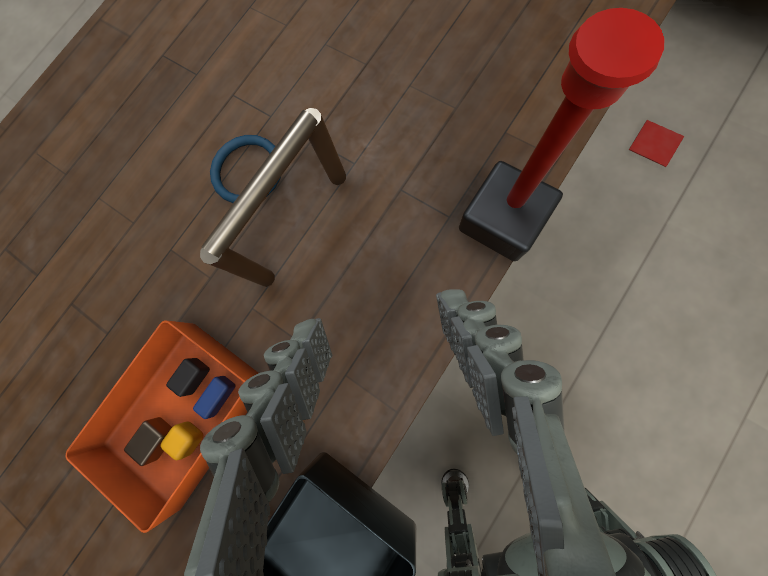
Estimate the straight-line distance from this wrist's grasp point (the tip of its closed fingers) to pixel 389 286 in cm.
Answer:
34.3

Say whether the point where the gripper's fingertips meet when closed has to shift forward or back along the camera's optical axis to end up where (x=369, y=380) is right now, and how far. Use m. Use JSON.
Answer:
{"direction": "forward", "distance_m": 0.320}

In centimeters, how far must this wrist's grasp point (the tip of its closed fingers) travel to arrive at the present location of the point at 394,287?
34.2

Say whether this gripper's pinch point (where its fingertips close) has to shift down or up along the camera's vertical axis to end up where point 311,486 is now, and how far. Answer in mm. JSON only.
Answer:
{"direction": "down", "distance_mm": 248}

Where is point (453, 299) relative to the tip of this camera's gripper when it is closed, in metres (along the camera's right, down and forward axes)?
(0.032, -0.019, -0.003)

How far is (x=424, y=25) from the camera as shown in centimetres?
56.8

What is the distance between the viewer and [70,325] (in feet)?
1.748

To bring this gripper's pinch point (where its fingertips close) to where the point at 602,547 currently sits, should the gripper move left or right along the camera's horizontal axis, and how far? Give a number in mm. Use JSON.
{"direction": "right", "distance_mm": 37}

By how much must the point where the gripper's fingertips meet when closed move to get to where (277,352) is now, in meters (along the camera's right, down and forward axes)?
(-0.043, 0.002, -0.014)

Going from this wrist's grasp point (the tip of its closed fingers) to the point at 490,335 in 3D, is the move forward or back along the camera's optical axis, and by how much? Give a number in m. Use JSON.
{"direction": "back", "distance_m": 0.039}

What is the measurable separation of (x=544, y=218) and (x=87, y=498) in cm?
76.2

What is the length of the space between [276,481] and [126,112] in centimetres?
77.2

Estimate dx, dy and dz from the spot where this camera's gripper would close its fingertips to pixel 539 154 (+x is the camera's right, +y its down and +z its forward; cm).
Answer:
(15.0, -15.3, 16.5)

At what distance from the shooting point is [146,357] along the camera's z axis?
1.518 feet

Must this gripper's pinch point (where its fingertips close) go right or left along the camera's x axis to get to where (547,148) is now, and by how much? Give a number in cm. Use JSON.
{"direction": "right", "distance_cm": 15.1}

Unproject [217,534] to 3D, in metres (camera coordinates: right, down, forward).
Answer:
(-0.033, 0.049, 0.064)

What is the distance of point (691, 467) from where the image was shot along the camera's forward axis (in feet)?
3.511

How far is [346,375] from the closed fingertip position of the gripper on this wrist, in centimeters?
34.4

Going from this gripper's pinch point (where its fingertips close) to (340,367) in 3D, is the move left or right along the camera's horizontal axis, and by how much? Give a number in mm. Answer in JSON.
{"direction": "left", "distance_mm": 63}

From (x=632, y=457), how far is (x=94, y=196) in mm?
1620
